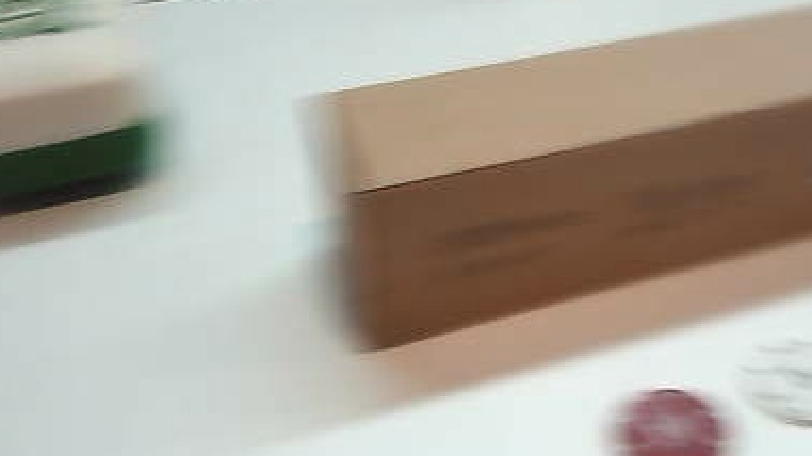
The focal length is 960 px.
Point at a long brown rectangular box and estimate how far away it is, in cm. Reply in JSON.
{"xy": [521, 184], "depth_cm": 32.2}
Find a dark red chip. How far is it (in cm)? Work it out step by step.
Pixel: (672, 429)
Edges: (621, 436), (721, 436)
Size in pixels = 721 − 621 = 100 px
Physical size ≈ 3.3 cm
Depth = focal length × physical size / size in pixels = 960 × 3.3 / 100 = 31.7 cm
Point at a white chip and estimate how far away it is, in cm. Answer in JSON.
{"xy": [804, 384], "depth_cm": 33.4}
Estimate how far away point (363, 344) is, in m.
0.343
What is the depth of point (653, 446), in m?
0.313
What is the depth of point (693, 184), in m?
0.351
